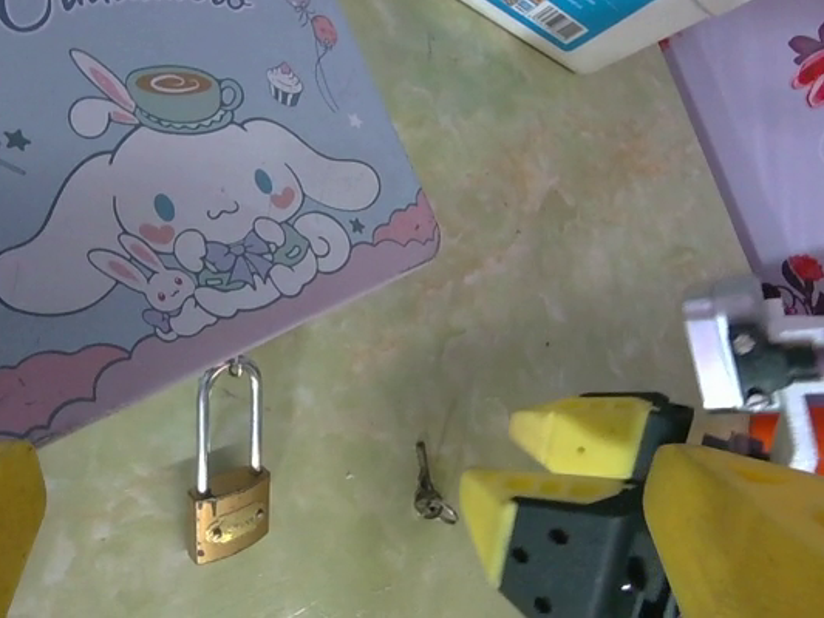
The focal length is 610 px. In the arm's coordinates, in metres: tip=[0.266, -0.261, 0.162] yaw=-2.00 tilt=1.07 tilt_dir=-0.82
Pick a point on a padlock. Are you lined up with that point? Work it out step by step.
Padlock: at (231, 502)
Going straight down, the gripper lands at: (97, 481)
Gap right in the image ≈ 0.042 m
Gap up in the image ≈ -0.005 m
Image right, in the arm's axes = (cos(yaw), sin(yaw)) = (cos(-2.00), sin(-2.00)) = (-0.416, -0.909)
Image up, in the arm's axes = (-sin(yaw), cos(yaw)) = (0.909, -0.416)
Move = gap right * image right + gap up * image up = 0.042 * (-0.416, -0.909) + (-0.005) * (0.909, -0.416) = (-0.022, -0.036) m
Target = tip + move = (0.266, -0.261) + (-0.022, -0.036) = (0.244, -0.297) m
Distance to move = sqrt((-0.022)^2 + (-0.036)^2) = 0.042 m
Lined up (within 0.02 m)? 0.042 >= 0.02, so no
